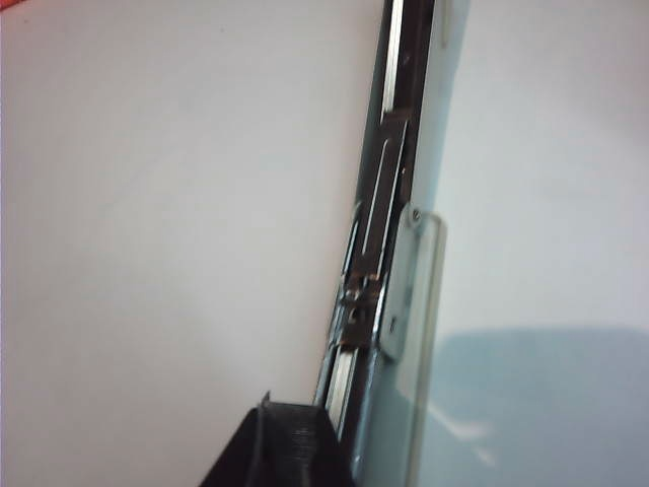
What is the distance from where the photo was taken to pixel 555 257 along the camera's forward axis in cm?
15.7

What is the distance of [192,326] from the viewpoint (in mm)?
198

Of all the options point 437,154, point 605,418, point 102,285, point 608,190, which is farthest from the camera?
point 102,285

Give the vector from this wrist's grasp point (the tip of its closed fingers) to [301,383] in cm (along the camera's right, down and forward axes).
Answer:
(-0.2, 1.5, 7.4)

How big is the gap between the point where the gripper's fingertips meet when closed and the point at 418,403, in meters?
0.068

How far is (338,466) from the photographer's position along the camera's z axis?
0.080 metres

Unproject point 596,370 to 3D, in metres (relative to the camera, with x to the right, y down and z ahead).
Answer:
(0.080, 0.039, 0.139)

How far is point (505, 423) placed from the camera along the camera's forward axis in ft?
0.466

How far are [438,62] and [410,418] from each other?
0.503 ft

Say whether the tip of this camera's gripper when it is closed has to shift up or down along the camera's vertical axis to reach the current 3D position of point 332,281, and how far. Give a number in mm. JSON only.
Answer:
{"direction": "up", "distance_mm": 21}

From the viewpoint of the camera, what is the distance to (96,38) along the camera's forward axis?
1.073 feet

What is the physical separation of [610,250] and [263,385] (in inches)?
5.13

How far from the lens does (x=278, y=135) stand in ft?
0.742

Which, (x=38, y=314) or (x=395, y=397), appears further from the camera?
(x=38, y=314)

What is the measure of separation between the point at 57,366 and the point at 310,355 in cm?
12.7

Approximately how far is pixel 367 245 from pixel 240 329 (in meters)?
0.071

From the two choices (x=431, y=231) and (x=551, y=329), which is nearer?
(x=551, y=329)

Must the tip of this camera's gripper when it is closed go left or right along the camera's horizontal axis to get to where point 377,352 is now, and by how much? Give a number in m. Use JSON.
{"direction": "right", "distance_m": 0.023}

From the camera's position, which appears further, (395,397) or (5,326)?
(5,326)

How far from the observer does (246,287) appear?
196 mm

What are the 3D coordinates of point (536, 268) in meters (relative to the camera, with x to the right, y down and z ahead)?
(0.070, 0.009, 0.158)

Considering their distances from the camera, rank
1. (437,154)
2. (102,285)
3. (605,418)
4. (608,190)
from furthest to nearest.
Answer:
(102,285)
(437,154)
(608,190)
(605,418)

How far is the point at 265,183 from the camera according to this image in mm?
217

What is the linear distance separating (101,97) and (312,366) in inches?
9.05

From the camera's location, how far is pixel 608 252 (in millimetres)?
152

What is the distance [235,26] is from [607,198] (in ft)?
0.728

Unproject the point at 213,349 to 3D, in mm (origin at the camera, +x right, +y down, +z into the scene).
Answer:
(-48, 44, 189)
